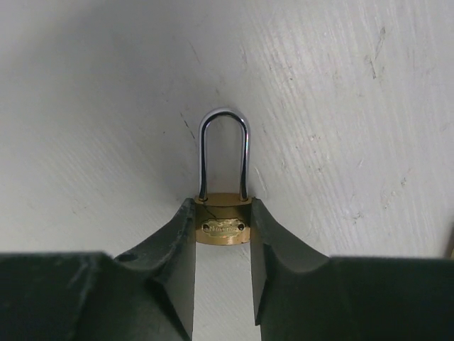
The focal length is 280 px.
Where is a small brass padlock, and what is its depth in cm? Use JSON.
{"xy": [223, 213], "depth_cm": 14.1}
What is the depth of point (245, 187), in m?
0.14
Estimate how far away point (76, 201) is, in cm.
14.7
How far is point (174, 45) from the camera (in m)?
0.12
